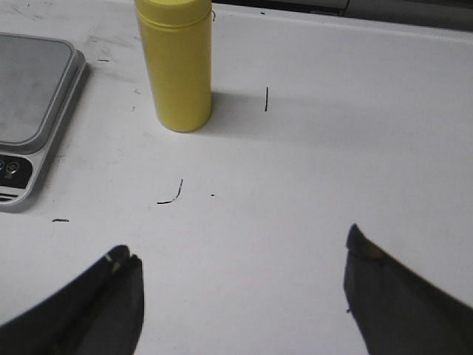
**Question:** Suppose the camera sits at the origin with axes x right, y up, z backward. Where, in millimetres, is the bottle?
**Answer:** (-46, 110, -284)

